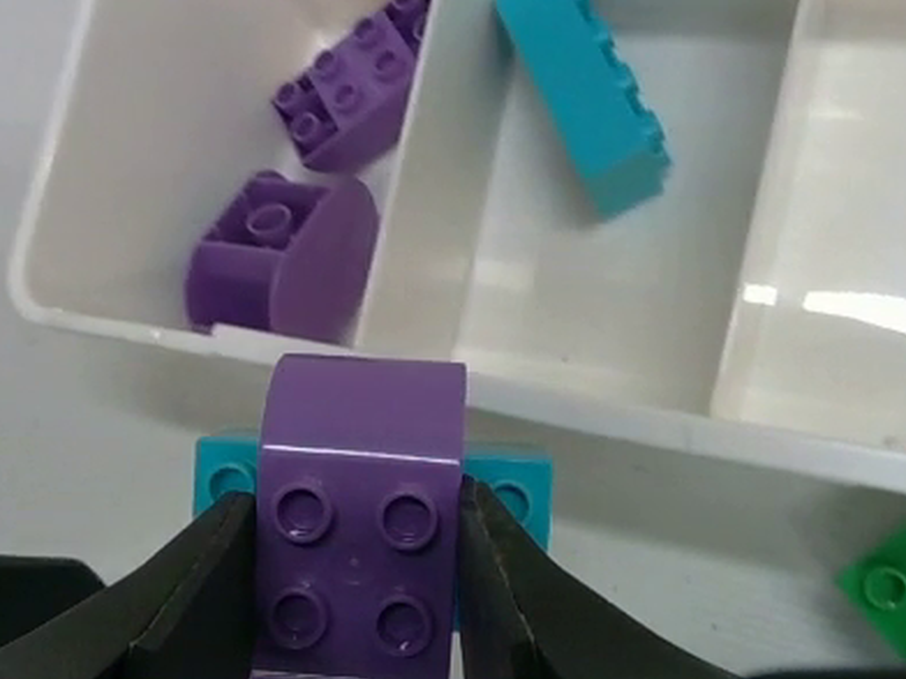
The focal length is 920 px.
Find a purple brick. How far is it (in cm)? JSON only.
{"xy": [359, 532], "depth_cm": 13.8}
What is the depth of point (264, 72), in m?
0.299
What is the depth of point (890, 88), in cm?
24.1
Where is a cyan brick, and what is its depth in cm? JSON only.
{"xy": [583, 61], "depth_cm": 23.9}
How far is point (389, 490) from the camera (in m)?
0.137
